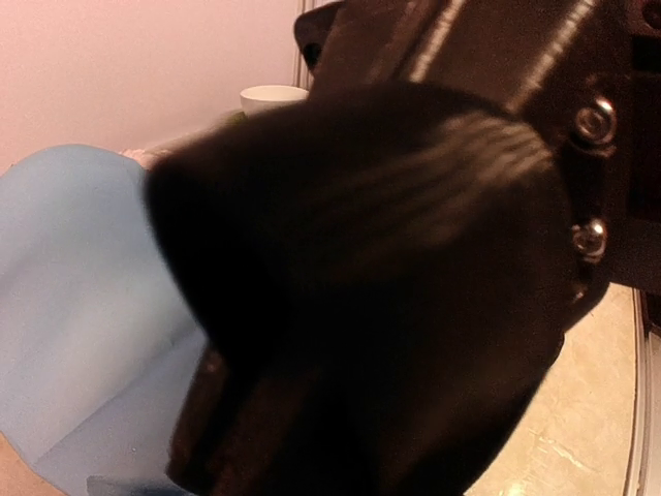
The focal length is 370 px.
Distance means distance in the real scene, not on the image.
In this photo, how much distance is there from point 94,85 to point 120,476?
53.3cm

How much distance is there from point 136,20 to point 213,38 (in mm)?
158

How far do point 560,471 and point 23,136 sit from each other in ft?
2.240

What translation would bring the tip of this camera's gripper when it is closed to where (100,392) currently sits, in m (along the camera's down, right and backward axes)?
(0.008, -0.096, -0.027)

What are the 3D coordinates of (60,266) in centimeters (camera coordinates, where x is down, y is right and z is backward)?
(0.8, -12.9, -14.0)

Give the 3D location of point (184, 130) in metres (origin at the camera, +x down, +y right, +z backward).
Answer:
(-0.214, -0.266, -0.602)

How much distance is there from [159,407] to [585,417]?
0.287 m

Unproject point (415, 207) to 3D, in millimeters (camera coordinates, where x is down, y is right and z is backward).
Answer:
(-4, 7, -31)

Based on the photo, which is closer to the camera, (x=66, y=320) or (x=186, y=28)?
(x=66, y=320)

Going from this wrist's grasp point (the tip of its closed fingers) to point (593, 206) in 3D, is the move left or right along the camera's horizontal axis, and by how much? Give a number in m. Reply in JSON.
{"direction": "right", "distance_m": 0.035}

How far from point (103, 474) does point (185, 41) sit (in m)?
0.622

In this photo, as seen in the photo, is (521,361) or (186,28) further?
(186,28)

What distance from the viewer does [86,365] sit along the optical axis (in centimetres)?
12.3

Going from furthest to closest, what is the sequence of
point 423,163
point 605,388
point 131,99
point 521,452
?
1. point 131,99
2. point 605,388
3. point 521,452
4. point 423,163

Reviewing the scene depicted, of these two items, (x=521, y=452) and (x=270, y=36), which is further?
(x=270, y=36)

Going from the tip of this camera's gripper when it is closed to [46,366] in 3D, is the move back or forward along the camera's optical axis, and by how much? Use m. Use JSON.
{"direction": "forward", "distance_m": 0.024}

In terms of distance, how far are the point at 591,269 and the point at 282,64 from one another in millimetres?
804

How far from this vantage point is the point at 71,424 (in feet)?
0.364

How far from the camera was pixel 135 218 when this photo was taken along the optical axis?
176 millimetres

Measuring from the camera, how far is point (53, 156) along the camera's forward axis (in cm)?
16.0

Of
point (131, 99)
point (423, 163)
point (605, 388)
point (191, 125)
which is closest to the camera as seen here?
point (423, 163)

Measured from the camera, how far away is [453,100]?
3.4 cm

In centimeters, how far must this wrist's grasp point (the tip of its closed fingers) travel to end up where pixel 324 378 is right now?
7.3

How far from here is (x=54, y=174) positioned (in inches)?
6.09

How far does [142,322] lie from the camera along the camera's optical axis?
0.141 meters

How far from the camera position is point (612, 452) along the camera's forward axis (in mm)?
186

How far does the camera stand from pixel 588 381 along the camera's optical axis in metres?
0.241
